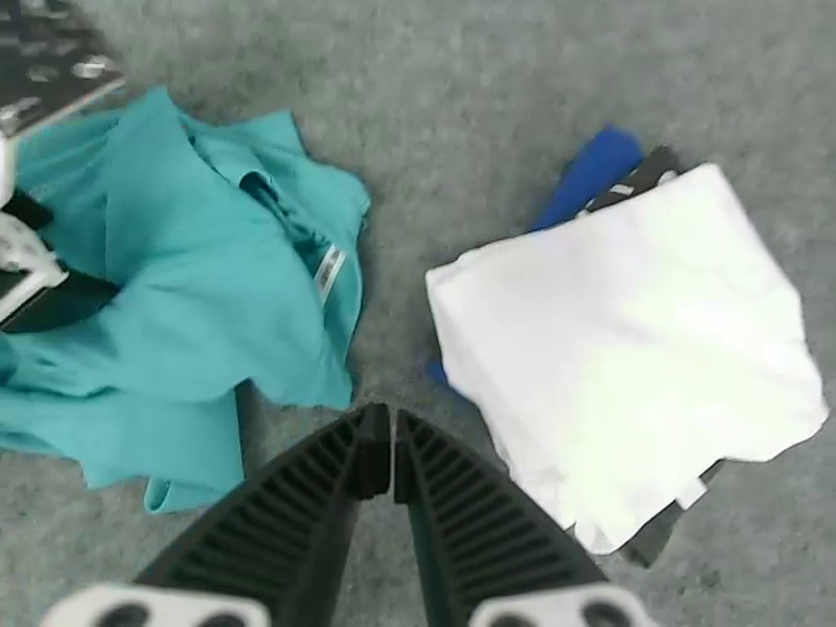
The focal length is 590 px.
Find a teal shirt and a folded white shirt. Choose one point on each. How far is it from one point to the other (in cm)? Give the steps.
Teal shirt: pixel (171, 301), depth: about 26.1 cm
Folded white shirt: pixel (627, 354), depth: about 27.1 cm
Offset in the image plane: about 20.6 cm
Depth offset = 27.1 - 26.1 = 1.0 cm
Total distance = sqrt(offset in the image plane^2 + depth offset^2) = sqrt(20.6^2 + 1.0^2) = 20.6 cm
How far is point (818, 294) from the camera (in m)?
0.362
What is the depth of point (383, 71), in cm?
31.9
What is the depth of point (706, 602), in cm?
33.0
